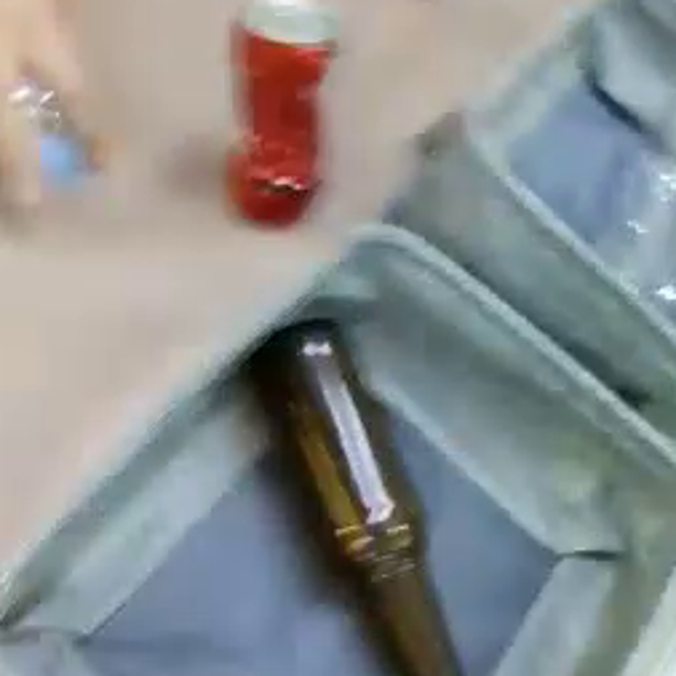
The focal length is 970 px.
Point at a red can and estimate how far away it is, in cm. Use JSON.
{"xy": [284, 33], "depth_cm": 42.9}
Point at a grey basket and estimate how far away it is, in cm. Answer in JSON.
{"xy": [148, 631], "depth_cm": 41.2}
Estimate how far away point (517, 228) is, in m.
0.474
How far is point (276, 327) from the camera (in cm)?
44.6
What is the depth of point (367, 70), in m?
0.607
